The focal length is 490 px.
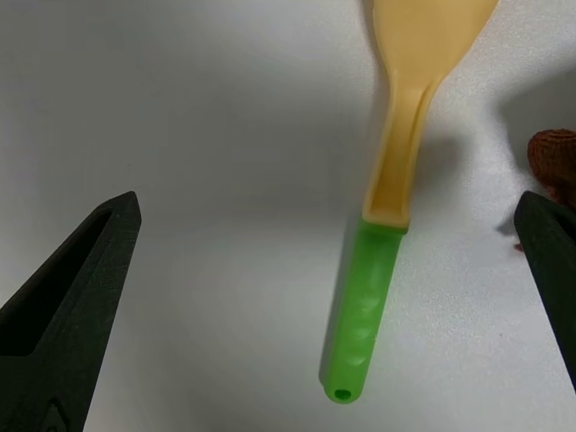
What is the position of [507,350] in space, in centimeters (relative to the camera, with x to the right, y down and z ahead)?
(7.8, 4.8, 17.2)

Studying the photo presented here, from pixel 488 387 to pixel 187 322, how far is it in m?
0.114

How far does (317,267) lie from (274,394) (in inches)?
2.27

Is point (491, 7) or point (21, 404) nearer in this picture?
point (21, 404)

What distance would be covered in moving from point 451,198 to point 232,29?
3.41 inches

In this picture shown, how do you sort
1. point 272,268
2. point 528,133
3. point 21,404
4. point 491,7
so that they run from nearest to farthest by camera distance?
point 21,404
point 491,7
point 528,133
point 272,268

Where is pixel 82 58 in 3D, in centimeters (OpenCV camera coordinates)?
(-6.6, -5.1, 15.8)

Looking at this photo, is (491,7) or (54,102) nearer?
(491,7)

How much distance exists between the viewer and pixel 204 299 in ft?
0.591

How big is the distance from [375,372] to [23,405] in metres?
0.139

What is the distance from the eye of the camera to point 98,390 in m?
0.200

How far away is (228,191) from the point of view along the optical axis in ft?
0.545

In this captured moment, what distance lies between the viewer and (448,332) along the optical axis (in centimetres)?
17.3

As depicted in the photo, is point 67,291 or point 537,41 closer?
point 67,291

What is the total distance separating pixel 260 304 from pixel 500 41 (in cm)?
11.5

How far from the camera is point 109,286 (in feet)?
0.325

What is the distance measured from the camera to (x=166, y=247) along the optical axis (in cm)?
17.5

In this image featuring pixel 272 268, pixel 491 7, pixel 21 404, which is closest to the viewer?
pixel 21 404

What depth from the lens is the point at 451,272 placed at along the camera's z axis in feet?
0.543

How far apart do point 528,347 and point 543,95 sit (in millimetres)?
87

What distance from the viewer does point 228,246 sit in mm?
172

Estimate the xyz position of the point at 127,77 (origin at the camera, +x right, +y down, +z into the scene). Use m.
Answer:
(-0.052, -0.045, 0.158)

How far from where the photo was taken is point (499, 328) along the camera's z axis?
17.0 centimetres
